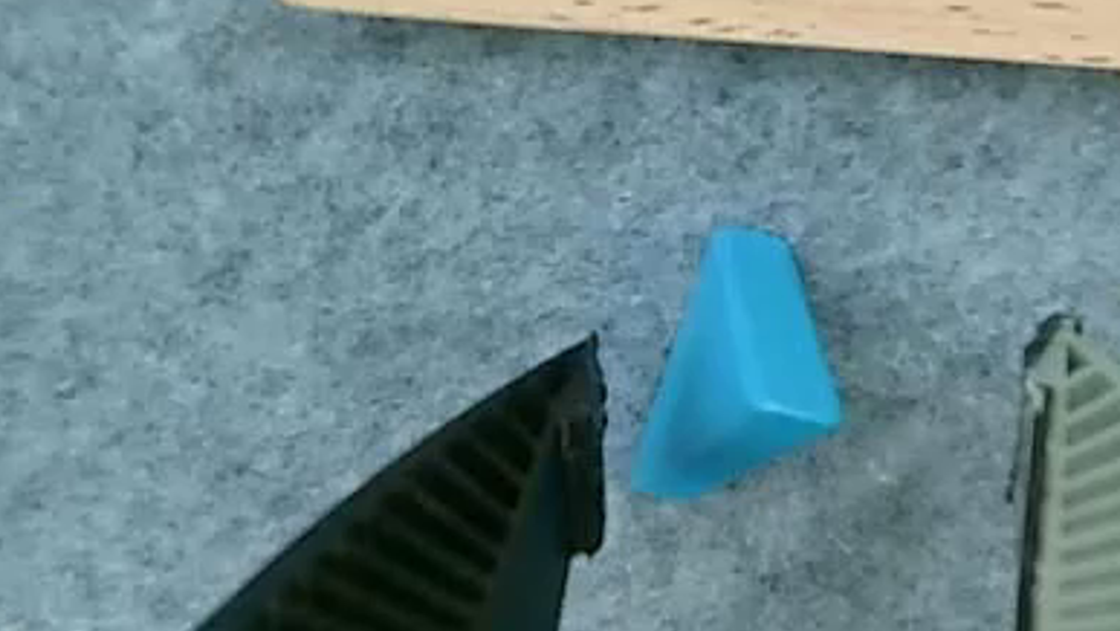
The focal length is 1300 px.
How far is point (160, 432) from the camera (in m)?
0.146
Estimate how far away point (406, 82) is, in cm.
12.9
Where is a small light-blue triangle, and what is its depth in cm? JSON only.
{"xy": [745, 392], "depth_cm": 11.4}
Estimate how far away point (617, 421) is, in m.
0.146
